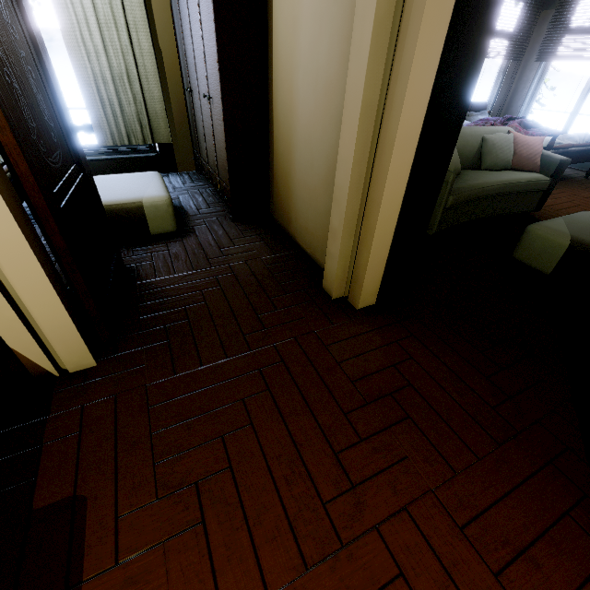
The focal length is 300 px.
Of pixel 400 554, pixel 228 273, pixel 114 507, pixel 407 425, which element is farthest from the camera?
pixel 228 273

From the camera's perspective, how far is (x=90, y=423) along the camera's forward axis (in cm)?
136

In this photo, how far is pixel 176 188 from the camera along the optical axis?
13.0 ft

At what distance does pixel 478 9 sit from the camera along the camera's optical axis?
132cm

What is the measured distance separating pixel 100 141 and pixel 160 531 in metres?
4.45

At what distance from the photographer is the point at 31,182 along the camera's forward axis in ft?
3.86

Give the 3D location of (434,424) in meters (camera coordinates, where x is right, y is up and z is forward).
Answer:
(0.68, -0.63, 1.43)

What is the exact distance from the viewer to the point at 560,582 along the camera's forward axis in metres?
1.00

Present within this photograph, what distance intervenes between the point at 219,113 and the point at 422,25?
80.0 inches

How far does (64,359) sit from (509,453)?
220cm

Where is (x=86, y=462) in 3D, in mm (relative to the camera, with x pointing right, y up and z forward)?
(-872, -698, 1231)

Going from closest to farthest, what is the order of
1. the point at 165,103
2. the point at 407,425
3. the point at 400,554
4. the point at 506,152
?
the point at 400,554 → the point at 407,425 → the point at 506,152 → the point at 165,103

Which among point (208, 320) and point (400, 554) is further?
point (208, 320)

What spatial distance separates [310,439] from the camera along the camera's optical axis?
135 cm

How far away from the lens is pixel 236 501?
114 centimetres

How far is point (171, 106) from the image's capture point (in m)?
4.04

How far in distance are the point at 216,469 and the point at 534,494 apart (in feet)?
4.29

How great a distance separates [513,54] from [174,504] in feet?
29.1

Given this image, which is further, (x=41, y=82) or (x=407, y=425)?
(x=41, y=82)

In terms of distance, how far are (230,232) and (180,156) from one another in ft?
7.62

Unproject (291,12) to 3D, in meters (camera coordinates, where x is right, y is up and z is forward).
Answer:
(-0.02, 1.94, 2.03)

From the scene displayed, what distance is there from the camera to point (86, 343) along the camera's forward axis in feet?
5.06

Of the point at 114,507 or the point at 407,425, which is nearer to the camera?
the point at 114,507
